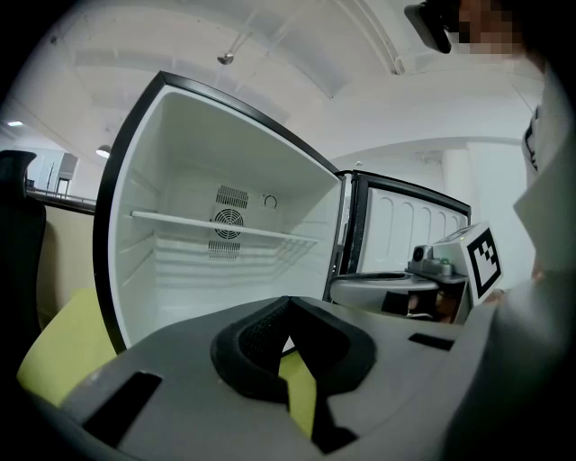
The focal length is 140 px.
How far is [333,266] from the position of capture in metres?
0.31

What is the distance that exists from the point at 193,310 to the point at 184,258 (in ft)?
0.44

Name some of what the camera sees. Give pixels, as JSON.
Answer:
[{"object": "fridge", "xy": [171, 135]}, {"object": "round vent", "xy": [229, 221]}]

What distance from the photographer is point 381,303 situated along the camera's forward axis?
95 mm

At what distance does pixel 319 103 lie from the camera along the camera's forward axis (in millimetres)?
2002

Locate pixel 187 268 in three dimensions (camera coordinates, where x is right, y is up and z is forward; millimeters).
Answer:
(-253, -100, 288)

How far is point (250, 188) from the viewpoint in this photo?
38.5 cm

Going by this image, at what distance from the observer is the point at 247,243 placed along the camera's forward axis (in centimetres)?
39.4

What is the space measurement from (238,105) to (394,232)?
0.38m

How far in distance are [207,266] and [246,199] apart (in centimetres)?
21.4

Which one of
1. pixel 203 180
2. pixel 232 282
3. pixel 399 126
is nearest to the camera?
pixel 203 180

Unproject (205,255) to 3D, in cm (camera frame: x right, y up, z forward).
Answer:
(-21.6, -6.9, 31.9)

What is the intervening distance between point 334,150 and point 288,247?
1908 millimetres

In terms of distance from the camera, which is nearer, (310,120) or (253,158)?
(253,158)

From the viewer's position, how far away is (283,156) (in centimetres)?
23.8

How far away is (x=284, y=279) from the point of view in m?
0.41

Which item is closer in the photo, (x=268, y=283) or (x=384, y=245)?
(x=384, y=245)

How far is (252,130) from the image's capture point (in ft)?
0.57
